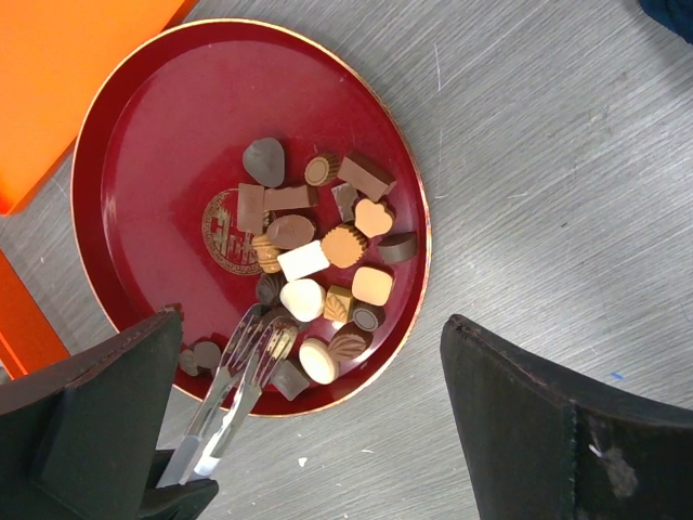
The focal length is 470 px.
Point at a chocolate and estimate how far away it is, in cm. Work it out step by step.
Pixel: (302, 260)
Edges: (281, 270), (323, 253)
Size in the image = sqrt((323 - 281)^2 + (270 - 253)^2) = 45 px
Physical size: about 3.5 cm
Depth = focal length * physical size / size in the image = 470 * 3.5 / 45 = 36.6 cm
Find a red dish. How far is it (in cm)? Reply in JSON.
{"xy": [166, 163], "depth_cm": 38.1}
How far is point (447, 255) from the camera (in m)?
0.325
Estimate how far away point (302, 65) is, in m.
0.320
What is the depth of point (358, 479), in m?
0.405
